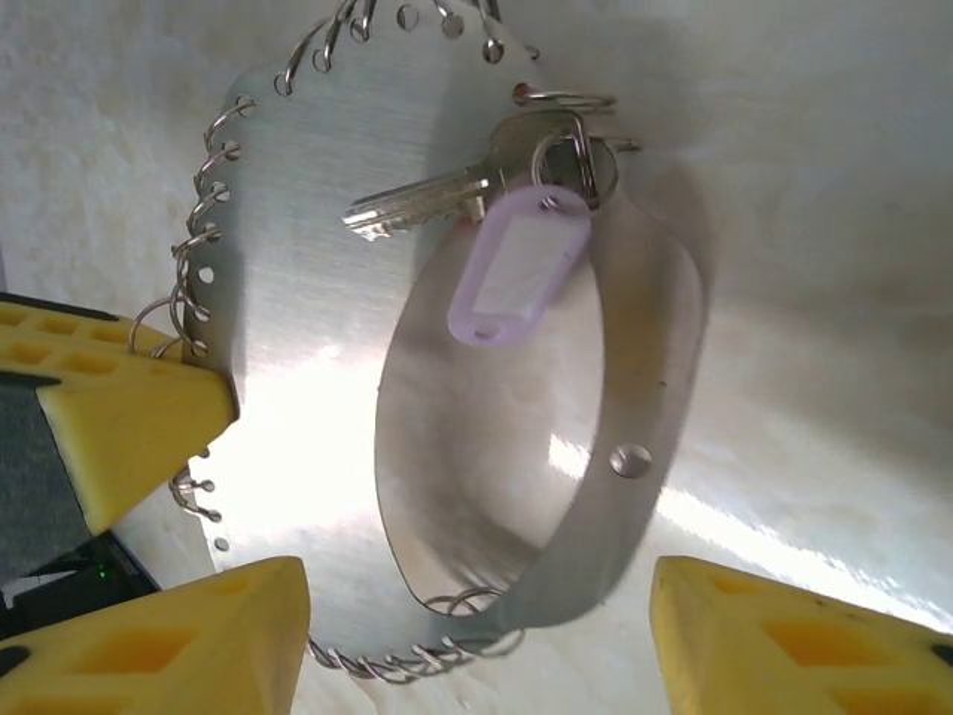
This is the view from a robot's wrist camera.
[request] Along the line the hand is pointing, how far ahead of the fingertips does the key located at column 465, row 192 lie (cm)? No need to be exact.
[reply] ~5 centimetres.
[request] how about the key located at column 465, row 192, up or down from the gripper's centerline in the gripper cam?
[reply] Up.
